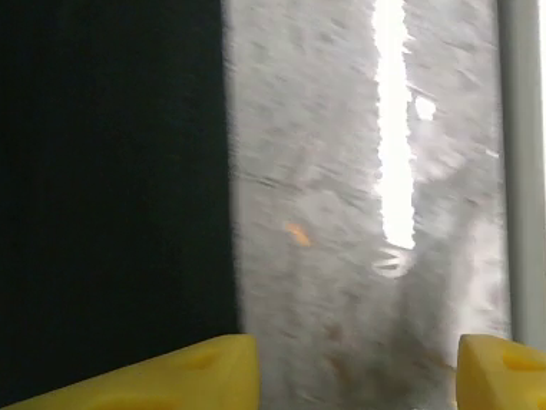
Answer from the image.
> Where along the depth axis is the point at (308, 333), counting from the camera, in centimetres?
About 10.1 centimetres
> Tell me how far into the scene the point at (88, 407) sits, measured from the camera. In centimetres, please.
About 7.4 centimetres
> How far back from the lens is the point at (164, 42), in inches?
About 3.6 inches
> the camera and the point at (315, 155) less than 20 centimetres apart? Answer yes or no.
Yes
